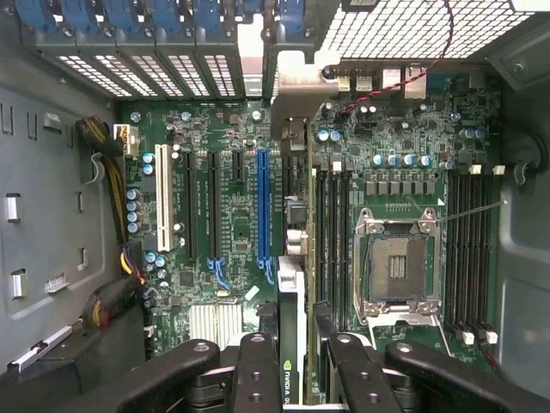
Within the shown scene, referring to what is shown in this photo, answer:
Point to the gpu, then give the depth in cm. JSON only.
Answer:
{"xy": [289, 343], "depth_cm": 13.5}

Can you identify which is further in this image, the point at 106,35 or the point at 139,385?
the point at 106,35

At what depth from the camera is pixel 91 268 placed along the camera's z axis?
0.242 m

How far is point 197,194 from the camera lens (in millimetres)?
285

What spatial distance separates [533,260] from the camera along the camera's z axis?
0.263 meters

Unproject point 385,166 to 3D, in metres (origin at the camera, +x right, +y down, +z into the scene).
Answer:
(0.095, -0.038, 0.289)

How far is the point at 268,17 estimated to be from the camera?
0.172 m

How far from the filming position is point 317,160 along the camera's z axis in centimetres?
28.1

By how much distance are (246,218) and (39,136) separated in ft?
0.510

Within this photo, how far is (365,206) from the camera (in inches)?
11.44

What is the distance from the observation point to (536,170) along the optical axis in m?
0.259

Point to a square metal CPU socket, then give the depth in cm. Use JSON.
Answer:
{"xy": [394, 266], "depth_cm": 29.4}

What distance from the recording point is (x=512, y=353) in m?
0.285

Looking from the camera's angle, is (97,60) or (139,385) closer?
(139,385)

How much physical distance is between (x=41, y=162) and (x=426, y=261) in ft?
0.964

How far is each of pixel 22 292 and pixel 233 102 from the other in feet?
0.644

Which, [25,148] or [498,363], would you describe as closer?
[25,148]

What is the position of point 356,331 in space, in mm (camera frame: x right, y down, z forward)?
(72, 106, 295)

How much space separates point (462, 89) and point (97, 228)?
0.312 metres
